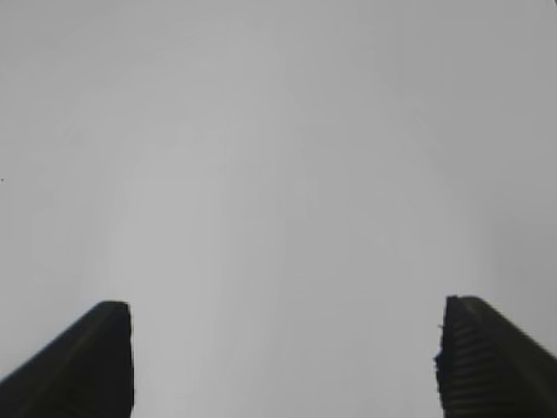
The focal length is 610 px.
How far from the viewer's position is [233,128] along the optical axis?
1.539ft

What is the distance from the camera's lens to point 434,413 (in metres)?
0.35

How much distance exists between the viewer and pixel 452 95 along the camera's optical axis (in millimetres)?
513

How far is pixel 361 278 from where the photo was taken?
40.2cm

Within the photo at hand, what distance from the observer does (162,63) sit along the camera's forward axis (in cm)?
50.3

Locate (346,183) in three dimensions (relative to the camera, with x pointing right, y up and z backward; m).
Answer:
(0.050, 0.019, -0.448)

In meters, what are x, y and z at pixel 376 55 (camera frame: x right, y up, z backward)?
(0.085, 0.133, -0.534)

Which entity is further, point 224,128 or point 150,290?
point 224,128

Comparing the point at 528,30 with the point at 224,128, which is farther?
the point at 528,30

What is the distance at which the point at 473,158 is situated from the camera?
47.3 centimetres

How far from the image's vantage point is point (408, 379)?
1.194 feet

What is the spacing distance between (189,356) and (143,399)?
3.5 cm

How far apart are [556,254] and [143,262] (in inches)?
11.13

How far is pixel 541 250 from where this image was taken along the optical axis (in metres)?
0.43

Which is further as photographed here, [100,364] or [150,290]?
[150,290]

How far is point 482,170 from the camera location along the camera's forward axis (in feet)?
1.53

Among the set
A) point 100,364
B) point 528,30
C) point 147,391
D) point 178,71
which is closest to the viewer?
point 100,364

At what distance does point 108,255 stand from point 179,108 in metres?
0.14

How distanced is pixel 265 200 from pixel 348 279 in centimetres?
8.2

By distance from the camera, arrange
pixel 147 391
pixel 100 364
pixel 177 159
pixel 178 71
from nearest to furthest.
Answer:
pixel 100 364
pixel 147 391
pixel 177 159
pixel 178 71

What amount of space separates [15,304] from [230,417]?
145 mm

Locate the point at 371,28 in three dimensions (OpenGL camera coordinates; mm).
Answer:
(84, 163, -555)

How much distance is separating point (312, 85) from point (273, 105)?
0.135 ft
